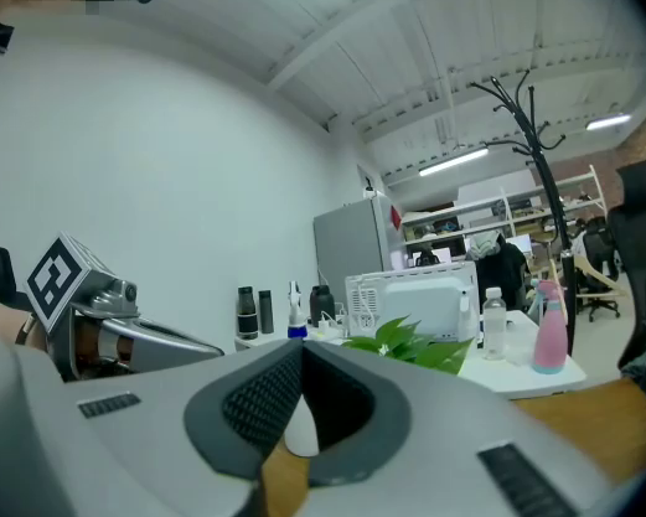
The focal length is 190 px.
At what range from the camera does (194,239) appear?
732 mm

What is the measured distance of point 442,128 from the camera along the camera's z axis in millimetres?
2220

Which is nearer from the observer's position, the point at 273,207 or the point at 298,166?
the point at 273,207

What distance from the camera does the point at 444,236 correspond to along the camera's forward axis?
3.051 metres

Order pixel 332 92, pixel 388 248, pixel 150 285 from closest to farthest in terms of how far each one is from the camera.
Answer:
pixel 150 285 → pixel 388 248 → pixel 332 92

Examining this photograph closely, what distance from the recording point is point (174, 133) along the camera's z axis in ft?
2.152

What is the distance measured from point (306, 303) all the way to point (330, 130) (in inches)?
79.73

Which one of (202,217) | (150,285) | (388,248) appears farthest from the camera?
(388,248)

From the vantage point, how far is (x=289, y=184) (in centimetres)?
131.2

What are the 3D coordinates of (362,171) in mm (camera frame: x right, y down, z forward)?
(467, -979, 2000)

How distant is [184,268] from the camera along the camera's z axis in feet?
2.244

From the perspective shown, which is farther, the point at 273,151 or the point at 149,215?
the point at 273,151

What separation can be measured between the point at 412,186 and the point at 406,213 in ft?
2.588

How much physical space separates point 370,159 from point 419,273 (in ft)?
7.512

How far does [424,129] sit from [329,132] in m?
1.509

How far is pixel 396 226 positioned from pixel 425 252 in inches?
54.32

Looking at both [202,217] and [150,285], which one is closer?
[150,285]

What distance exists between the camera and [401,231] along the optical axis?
1465mm

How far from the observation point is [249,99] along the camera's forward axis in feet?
3.562

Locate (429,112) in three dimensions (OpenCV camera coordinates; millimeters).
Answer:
(1363, -1751, 1790)

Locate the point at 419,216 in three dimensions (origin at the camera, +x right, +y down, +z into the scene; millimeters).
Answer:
(1938, -815, 3519)

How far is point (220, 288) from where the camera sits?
2.656ft

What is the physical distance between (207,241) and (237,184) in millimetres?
391
